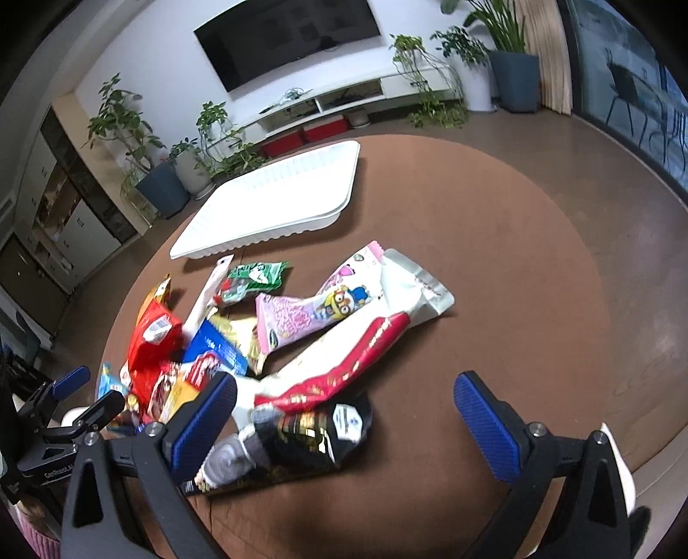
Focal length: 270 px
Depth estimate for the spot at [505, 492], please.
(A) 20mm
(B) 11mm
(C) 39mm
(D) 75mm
(D) 75mm
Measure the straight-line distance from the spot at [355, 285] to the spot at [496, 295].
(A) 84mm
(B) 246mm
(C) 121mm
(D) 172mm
(A) 84mm
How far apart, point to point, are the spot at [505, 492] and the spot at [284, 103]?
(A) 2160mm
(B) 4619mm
(A) 2160mm
